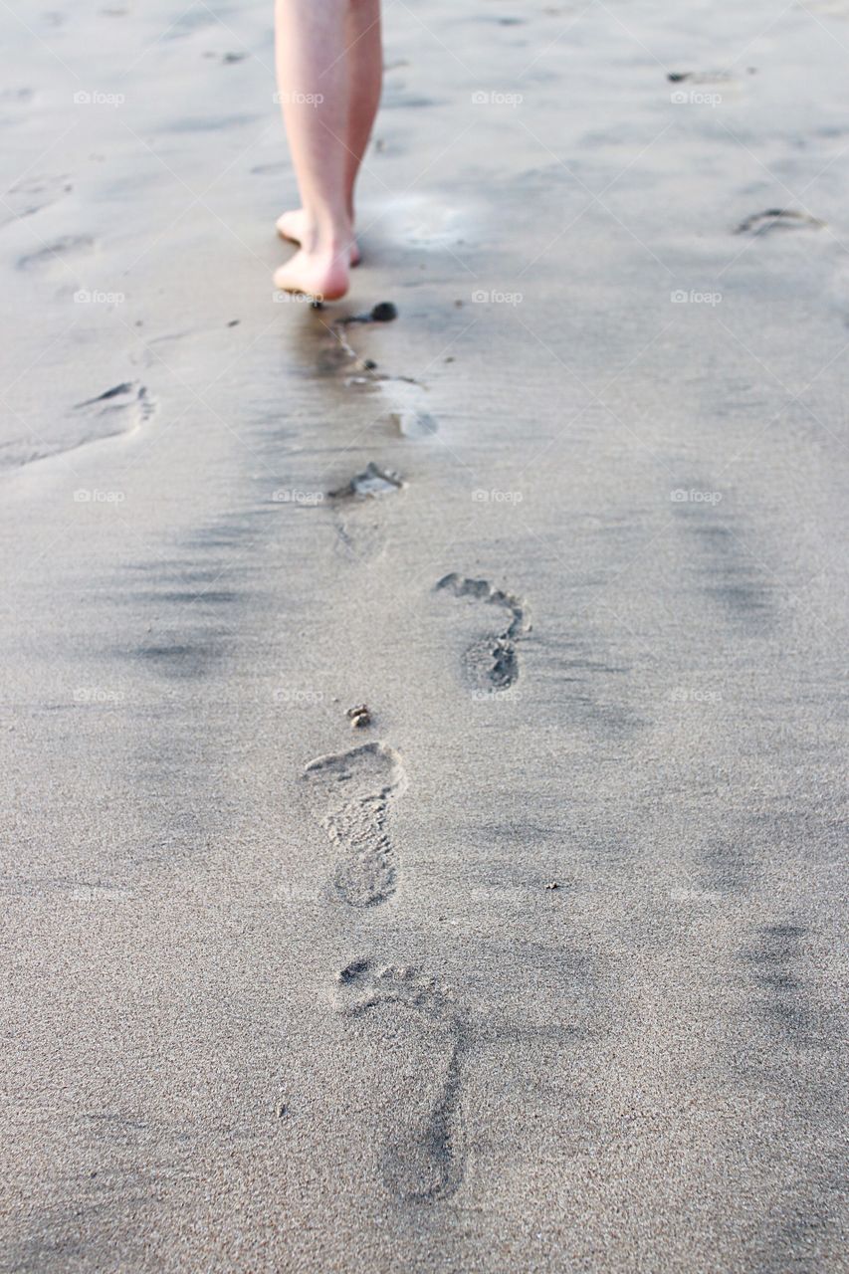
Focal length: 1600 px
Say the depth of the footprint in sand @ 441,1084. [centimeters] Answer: 114.5 cm.
